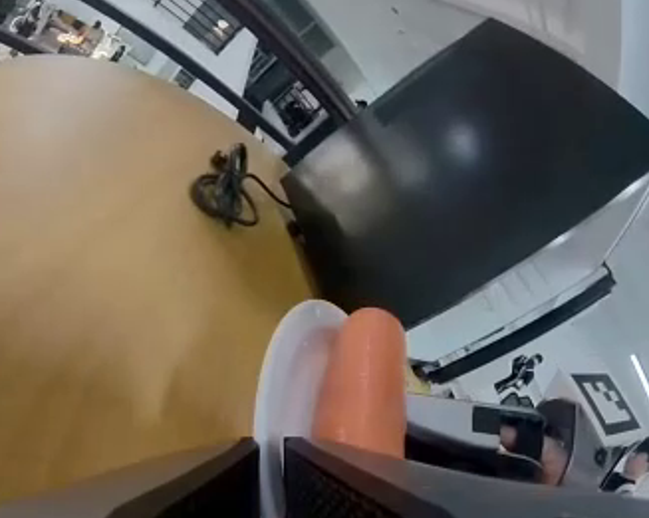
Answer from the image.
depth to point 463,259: 32.8 cm
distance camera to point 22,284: 11.0 cm
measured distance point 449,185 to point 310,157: 24.0 cm
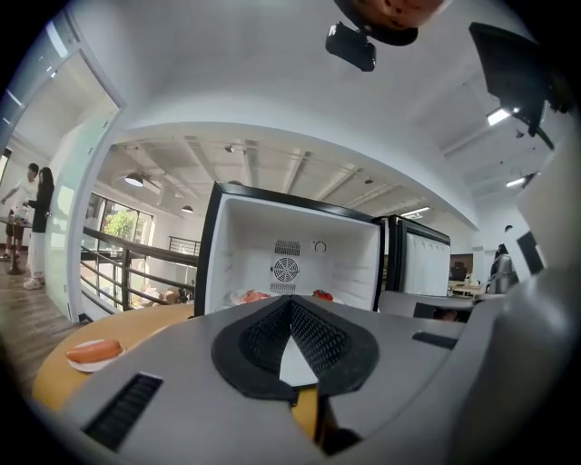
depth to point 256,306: 8.7 cm
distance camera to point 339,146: 111.1 cm
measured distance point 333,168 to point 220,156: 310.2 cm
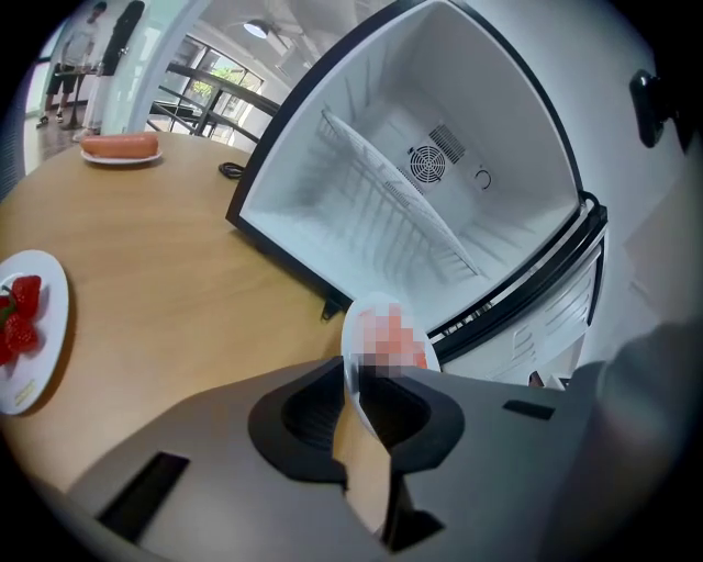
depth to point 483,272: 24.5 cm
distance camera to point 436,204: 34.9 cm
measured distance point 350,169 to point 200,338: 39.2 cm
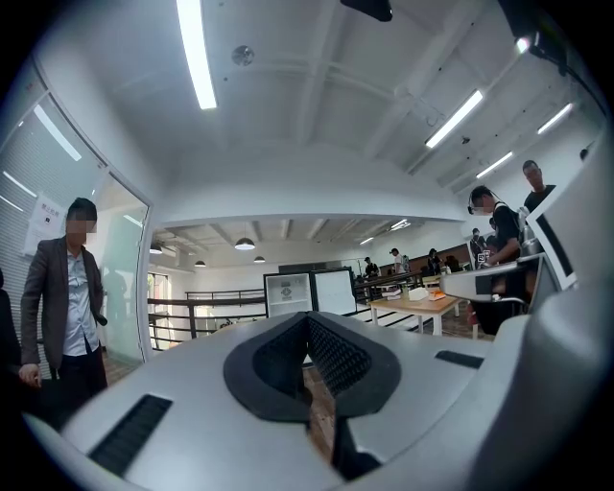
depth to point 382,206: 247.1 cm
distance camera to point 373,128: 230.1 cm
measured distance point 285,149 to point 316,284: 246.7 cm
